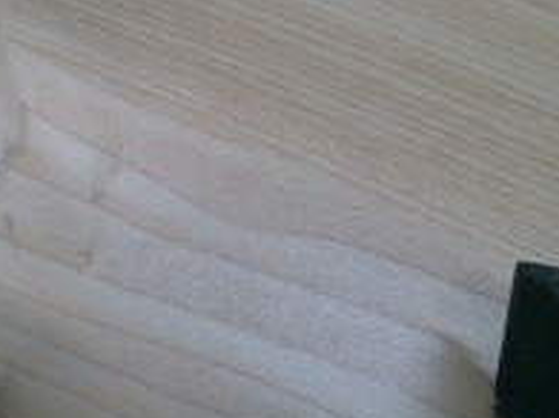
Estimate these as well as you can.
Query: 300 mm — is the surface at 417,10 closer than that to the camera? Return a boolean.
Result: true
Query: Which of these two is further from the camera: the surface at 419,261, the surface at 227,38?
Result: the surface at 227,38
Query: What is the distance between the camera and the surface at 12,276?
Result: 103 mm
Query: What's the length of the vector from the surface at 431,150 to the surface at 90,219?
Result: 68 mm
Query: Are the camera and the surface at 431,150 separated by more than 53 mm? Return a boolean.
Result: true
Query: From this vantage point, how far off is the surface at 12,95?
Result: 124 mm
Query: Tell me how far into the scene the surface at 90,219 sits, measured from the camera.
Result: 111 mm
